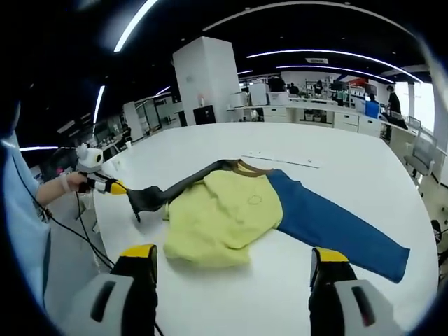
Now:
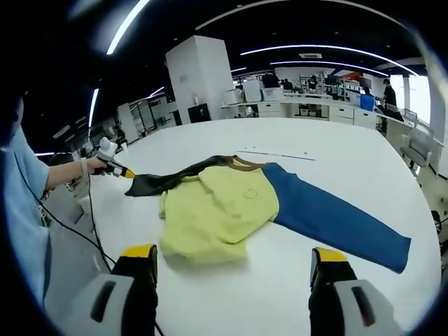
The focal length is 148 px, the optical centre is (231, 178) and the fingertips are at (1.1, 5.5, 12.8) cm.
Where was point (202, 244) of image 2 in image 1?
[206, 249]
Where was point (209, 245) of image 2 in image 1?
[213, 249]
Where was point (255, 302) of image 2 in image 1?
[256, 306]
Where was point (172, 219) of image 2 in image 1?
[176, 222]
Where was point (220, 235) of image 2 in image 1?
[223, 240]
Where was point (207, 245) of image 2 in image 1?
[211, 249]
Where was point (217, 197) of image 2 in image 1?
[221, 201]
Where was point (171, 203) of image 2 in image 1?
[176, 206]
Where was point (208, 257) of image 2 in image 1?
[211, 261]
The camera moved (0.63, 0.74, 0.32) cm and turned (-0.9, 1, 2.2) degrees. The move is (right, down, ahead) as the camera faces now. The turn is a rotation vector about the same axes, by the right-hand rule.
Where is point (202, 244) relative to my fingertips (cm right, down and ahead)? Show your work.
Match in image 1: (206, 249)
Lens distortion: small
With the camera's turn undone = (206, 249) rotated by (0.9, -1, -2.2) degrees = (206, 247)
Shift in x = 206 - 202 = 4 px, too small to triangulate
Estimated depth ≈ 19.4 cm
Right of the camera ≈ -4.2 cm
Down from the camera ≈ 9.6 cm
Offset = (right, down, depth) - fingertips = (-4.2, 9.6, 19.4) - (1.1, 5.5, 12.8) = (-5.3, 4.1, 6.6) cm
Between the fingers? no
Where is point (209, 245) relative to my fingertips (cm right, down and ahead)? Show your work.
Match in image 1: (213, 249)
Lens distortion: small
With the camera's turn undone = (213, 249) rotated by (0.9, -1, -2.2) degrees = (213, 247)
Shift in x = 213 - 209 = 4 px, too small to triangulate
Estimated depth ≈ 19.3 cm
Right of the camera ≈ -3.1 cm
Down from the camera ≈ 9.5 cm
Offset = (right, down, depth) - fingertips = (-3.1, 9.5, 19.3) - (1.1, 5.5, 12.8) = (-4.2, 4.0, 6.5) cm
Between the fingers? no
